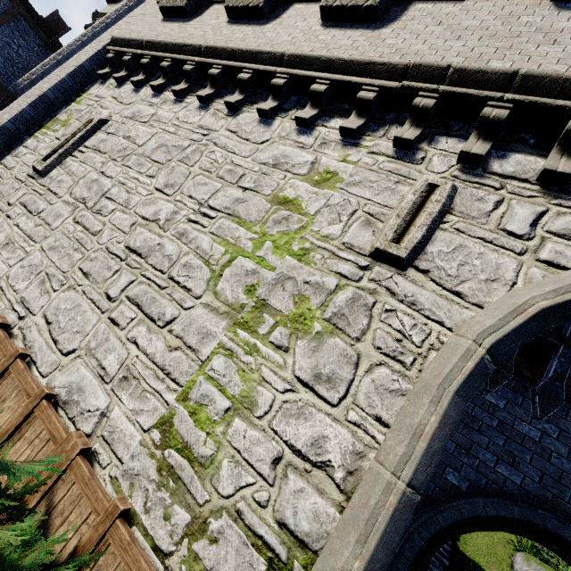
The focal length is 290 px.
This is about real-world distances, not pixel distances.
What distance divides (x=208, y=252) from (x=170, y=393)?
7.20ft

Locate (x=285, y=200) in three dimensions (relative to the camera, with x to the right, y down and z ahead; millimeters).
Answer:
(-7, -1426, 4777)

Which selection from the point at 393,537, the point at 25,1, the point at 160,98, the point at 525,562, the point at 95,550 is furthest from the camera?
the point at 25,1

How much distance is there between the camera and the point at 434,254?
3.64 meters

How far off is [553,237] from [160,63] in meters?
10.0

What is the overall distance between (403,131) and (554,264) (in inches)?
111

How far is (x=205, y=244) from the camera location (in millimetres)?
4762

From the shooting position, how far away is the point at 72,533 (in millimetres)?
3078

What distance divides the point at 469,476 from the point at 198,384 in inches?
176

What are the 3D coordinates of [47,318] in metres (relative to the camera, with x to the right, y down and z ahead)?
(-4.07, 0.57, 4.89)

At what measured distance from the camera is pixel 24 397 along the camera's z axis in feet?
13.3

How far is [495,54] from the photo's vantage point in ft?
14.2

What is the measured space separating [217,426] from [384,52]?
664 centimetres

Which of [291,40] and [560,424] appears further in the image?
[291,40]

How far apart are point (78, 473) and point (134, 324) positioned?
75.2 inches

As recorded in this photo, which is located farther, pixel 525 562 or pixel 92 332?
pixel 525 562

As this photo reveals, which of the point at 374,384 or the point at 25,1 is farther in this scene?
the point at 25,1

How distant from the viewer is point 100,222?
5.77m

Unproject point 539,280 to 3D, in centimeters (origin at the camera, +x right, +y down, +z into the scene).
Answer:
(278, -5, 313)

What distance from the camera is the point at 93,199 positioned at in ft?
20.4

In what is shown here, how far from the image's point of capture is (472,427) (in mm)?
4785

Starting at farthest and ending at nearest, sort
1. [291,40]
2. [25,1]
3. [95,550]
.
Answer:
[25,1] → [291,40] → [95,550]

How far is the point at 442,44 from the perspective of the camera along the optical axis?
478 centimetres
